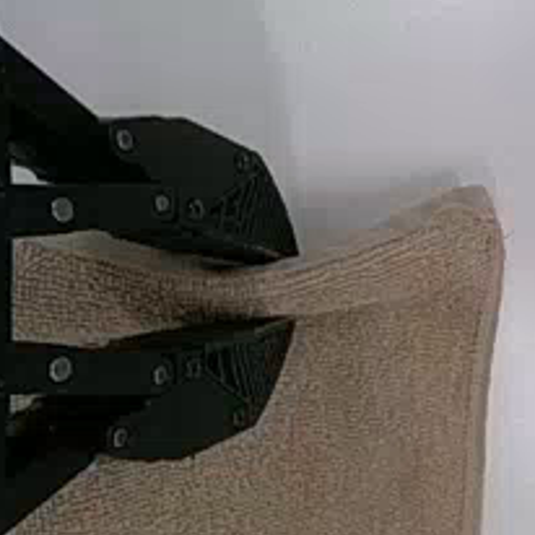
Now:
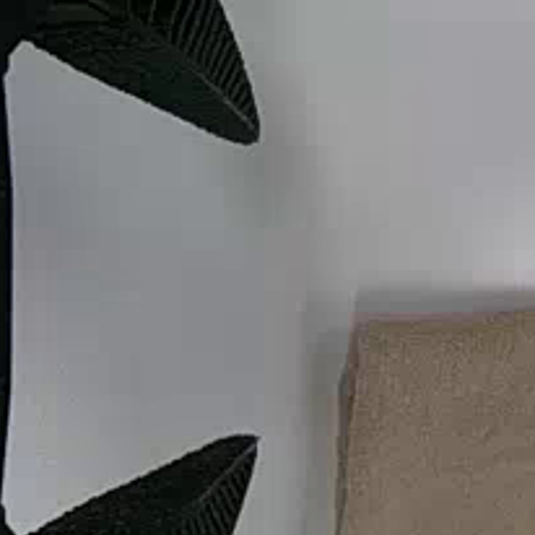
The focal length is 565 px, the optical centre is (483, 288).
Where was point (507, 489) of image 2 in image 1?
out of view
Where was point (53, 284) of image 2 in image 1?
out of view
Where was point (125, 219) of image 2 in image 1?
out of view
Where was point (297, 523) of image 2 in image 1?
out of view
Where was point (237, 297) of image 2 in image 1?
out of view
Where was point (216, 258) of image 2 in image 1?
out of view
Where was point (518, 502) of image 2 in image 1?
out of view
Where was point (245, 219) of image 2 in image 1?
out of view
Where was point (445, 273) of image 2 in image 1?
out of view
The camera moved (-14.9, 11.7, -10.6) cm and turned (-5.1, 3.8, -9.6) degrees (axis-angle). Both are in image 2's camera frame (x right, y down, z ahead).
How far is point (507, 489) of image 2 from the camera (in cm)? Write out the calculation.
In image 1: out of view, so can't triangulate
Estimated depth ≈ 36.4 cm
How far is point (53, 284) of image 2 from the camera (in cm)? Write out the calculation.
In image 1: out of view, so can't triangulate
Estimated depth ≈ 21.4 cm
